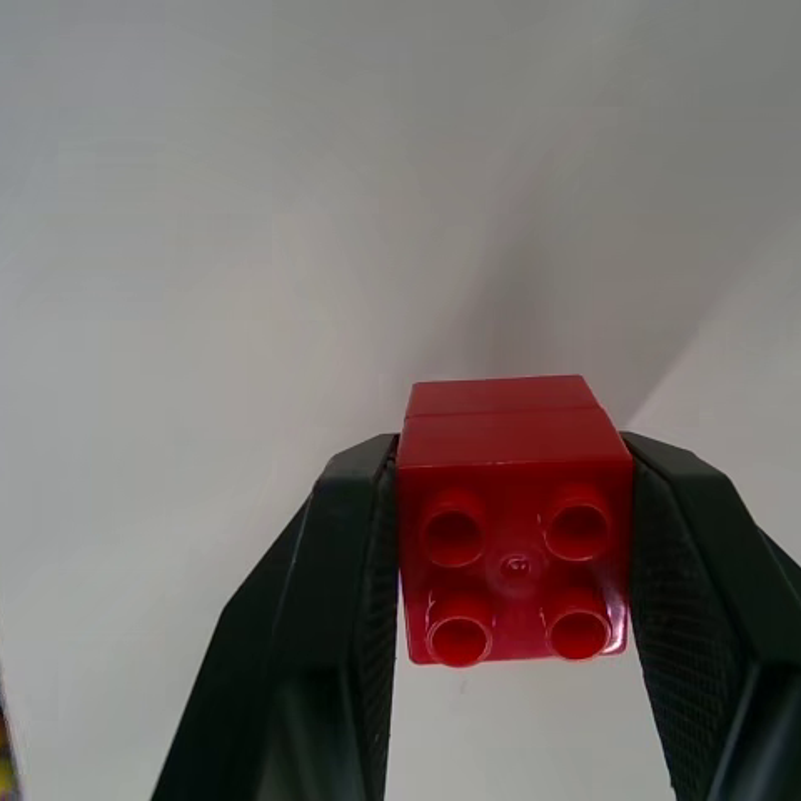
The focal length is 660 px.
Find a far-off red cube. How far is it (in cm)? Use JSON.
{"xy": [513, 466], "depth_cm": 8.1}
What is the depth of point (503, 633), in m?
0.088
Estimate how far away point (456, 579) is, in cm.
8.5
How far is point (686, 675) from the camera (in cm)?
6.8
